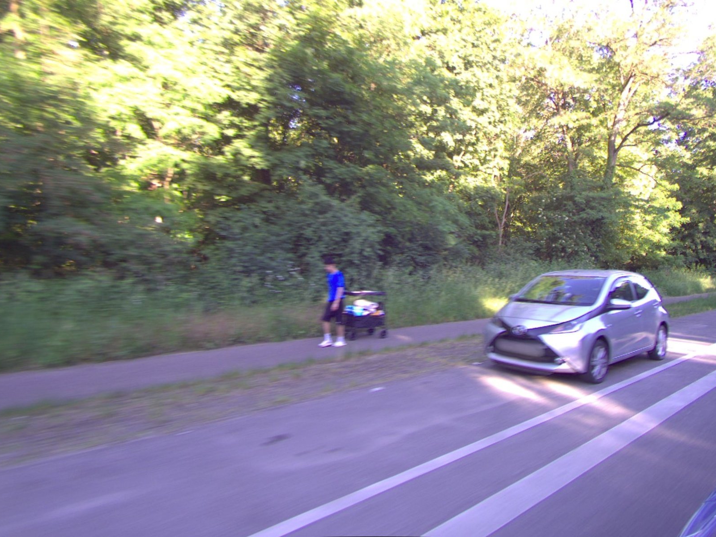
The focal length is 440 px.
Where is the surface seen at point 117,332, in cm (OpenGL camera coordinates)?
(-397, -102, -753)

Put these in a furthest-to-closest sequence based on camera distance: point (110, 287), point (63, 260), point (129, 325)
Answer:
point (63, 260), point (110, 287), point (129, 325)

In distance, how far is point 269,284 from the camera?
1048 cm

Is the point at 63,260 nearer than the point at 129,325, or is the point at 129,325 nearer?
the point at 129,325

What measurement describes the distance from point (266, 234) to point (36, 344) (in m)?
4.97

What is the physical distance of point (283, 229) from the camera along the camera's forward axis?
11.2m

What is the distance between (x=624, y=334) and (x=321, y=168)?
32.8ft

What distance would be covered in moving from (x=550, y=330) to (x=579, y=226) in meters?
19.7

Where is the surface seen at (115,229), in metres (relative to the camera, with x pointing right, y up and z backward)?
(-4.95, 0.77, -9.29)

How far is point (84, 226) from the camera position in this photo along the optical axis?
8.27 metres

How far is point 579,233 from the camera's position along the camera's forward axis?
23.1m

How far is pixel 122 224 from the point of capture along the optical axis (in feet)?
30.6

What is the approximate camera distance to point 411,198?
15603 millimetres

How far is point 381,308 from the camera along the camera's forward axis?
31.7 ft

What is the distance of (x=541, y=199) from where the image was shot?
25.2m

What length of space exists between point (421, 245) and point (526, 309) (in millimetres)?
8114

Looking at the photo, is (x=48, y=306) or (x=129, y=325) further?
(x=129, y=325)

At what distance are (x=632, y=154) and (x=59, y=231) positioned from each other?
102 feet

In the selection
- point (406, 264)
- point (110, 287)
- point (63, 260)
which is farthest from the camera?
point (406, 264)

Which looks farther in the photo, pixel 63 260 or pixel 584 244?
pixel 584 244

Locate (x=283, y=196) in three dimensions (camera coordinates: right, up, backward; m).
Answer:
(-2.17, 2.03, -12.99)

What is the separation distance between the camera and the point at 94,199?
31.1 feet

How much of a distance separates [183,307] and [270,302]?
5.62ft
